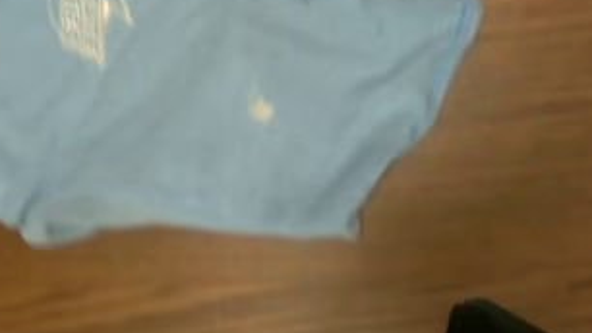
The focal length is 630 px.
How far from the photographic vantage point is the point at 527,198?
1.221ft

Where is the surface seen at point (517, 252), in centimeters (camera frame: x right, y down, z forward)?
(11.7, 4.5, 37.4)

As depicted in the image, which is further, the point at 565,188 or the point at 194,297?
the point at 194,297

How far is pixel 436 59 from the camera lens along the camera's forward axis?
37.3 cm

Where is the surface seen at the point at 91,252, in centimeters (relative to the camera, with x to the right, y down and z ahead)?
(-13.4, 5.7, 40.5)

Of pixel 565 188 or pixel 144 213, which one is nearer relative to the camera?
pixel 565 188

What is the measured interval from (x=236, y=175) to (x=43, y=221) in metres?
0.138

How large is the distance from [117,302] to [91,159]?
94 mm

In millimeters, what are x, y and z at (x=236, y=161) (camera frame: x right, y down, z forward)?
(-37, -3, 390)

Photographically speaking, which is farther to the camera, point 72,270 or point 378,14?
point 72,270

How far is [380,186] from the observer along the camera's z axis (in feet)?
1.249

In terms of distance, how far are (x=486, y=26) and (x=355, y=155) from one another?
0.103 meters

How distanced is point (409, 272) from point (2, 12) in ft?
1.028

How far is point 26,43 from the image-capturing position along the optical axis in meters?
0.403

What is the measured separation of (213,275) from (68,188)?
0.112m

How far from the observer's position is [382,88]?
0.378m

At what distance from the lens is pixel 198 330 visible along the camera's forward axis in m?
0.398

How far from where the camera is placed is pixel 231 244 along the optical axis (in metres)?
0.393

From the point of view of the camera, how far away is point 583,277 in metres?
0.371

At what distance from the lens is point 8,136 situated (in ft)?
1.336

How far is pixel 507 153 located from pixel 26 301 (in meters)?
0.316
